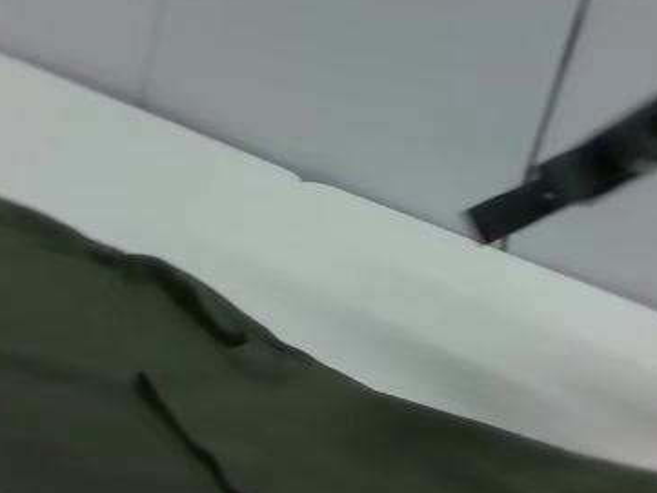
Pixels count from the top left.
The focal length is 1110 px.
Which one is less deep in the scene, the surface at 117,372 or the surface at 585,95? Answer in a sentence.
The nearer to the camera, of the surface at 117,372 and the surface at 585,95, is the surface at 117,372.
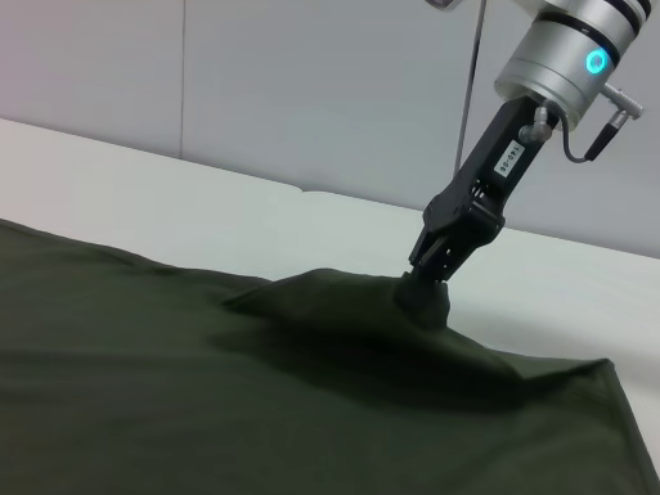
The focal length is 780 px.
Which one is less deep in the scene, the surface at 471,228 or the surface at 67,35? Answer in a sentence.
The nearer to the camera, of the surface at 471,228 and the surface at 67,35, is the surface at 471,228.
